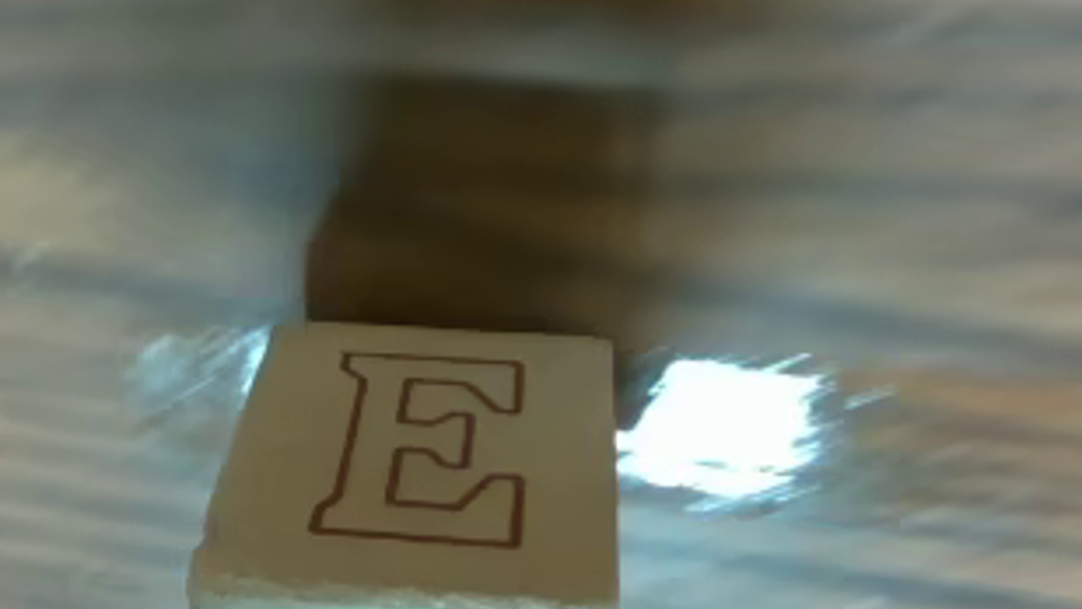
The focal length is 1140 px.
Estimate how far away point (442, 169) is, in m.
0.099
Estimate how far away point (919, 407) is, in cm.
10.5
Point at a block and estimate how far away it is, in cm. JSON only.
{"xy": [400, 575], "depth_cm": 8.1}
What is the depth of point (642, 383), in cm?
10.7
